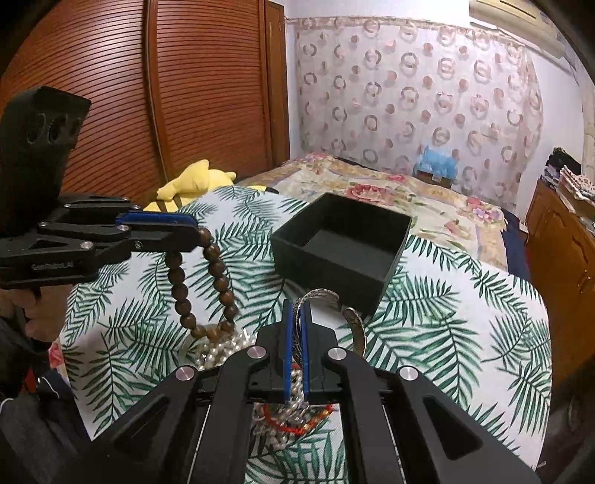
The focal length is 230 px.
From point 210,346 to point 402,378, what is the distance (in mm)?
172

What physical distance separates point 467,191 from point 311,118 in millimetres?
1637

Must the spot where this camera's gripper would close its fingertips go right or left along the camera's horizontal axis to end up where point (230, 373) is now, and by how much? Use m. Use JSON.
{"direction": "left", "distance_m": 0.023}

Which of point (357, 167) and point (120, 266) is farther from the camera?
point (357, 167)

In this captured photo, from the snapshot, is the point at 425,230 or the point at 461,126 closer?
the point at 425,230

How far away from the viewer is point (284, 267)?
0.261 m

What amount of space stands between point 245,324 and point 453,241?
2.906 feet

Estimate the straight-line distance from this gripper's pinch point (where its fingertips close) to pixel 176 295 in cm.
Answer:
9.2

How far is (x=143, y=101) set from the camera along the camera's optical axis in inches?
25.23

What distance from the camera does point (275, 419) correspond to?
0.442ft

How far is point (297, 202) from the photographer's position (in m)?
0.419

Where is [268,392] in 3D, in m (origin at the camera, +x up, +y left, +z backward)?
(-0.048, 0.009, -0.066)

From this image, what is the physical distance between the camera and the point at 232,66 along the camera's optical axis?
0.873 meters

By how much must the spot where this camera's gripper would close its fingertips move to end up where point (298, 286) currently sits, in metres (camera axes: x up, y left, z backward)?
(-0.004, -0.001, -0.135)

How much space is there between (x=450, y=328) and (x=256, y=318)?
21.2 cm

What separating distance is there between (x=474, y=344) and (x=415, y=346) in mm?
76

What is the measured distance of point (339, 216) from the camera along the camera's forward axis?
0.323 m

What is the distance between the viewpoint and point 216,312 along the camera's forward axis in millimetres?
239

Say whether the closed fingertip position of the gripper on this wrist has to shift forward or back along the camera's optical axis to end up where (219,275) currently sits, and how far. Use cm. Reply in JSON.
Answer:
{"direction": "forward", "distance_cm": 3.4}

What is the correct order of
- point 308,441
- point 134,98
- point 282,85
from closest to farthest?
point 308,441
point 134,98
point 282,85

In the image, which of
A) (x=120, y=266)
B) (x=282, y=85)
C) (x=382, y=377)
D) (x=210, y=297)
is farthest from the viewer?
(x=282, y=85)

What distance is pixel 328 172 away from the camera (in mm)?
1316

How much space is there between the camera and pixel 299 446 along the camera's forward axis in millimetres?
131

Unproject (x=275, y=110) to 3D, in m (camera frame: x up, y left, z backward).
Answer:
(0.902, 0.133, -1.269)

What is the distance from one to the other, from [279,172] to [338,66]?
1375mm

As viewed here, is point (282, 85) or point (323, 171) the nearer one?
point (323, 171)

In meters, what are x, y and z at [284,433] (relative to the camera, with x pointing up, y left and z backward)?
(-0.140, 0.009, -0.136)
